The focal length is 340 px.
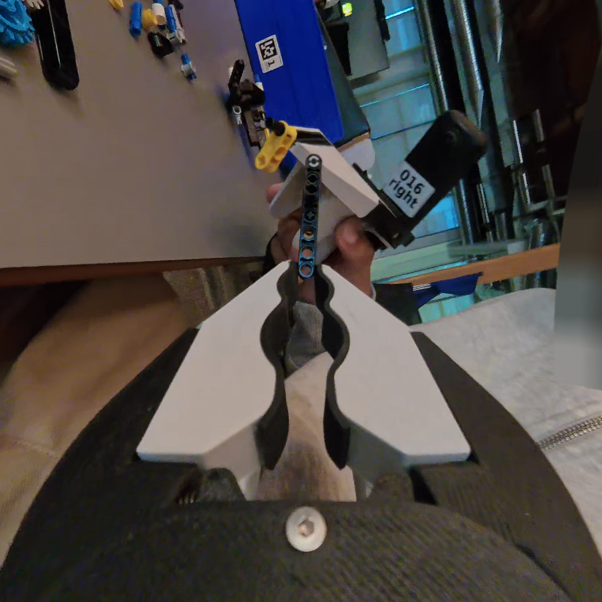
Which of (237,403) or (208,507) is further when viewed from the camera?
(237,403)

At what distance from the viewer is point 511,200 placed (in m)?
4.55

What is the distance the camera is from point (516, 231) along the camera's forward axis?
433.5cm

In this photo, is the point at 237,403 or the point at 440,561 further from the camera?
the point at 237,403

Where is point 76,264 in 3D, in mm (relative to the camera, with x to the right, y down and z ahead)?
(-76, -12, 118)

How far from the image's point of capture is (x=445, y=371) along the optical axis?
8.1 cm

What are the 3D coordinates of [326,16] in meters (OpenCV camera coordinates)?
(0.222, -2.401, 2.828)

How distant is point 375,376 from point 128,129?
163mm

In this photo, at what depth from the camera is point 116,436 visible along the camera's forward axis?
69mm

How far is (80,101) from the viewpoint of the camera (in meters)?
0.14

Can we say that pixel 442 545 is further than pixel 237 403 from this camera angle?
No

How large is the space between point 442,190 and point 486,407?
0.24m

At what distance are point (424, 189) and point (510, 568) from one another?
0.27 m

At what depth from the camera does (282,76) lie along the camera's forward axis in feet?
1.53

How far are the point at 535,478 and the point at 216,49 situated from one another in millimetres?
410

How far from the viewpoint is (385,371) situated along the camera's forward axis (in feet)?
0.27

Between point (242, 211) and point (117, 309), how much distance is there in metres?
0.14

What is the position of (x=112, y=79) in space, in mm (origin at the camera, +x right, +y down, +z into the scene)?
(-87, -104, 160)

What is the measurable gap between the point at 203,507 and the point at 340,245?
7.57 inches

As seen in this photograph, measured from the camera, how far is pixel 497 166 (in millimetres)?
4573

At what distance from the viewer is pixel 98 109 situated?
146 millimetres
